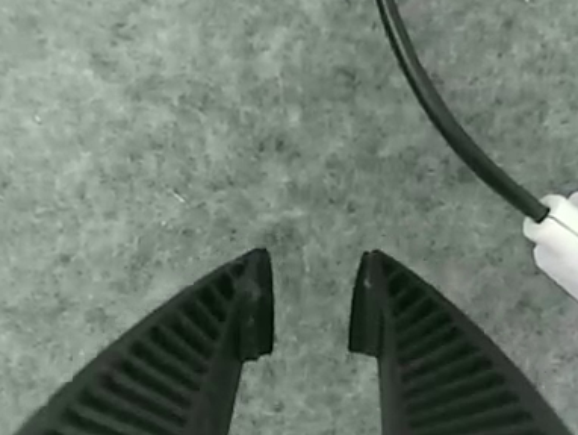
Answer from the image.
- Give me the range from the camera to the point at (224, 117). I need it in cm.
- 13.9 centimeters.
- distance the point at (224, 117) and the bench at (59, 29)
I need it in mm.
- 36 millimeters.
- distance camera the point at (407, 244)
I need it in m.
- 0.143 meters.
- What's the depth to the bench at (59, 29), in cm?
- 13.5 centimeters.
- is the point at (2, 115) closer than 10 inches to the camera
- Yep.
